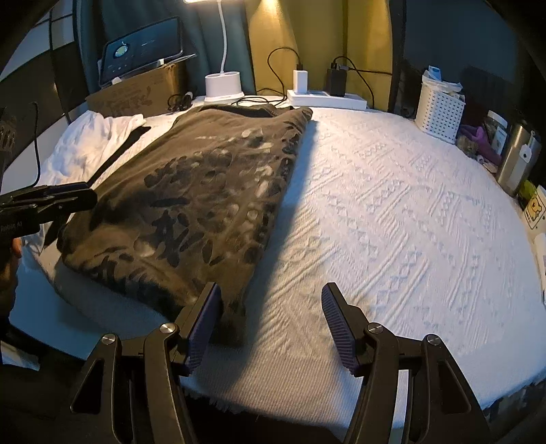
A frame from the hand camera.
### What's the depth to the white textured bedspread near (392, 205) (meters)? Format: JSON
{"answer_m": 0.196}

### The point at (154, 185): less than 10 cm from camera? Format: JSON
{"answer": false}

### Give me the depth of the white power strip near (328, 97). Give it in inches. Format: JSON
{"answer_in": 15.4}

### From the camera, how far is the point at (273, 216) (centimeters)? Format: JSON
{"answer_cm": 17.0}

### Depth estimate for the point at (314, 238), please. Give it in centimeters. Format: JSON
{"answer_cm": 17.4}

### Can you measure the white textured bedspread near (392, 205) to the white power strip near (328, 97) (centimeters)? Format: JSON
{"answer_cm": 33.5}

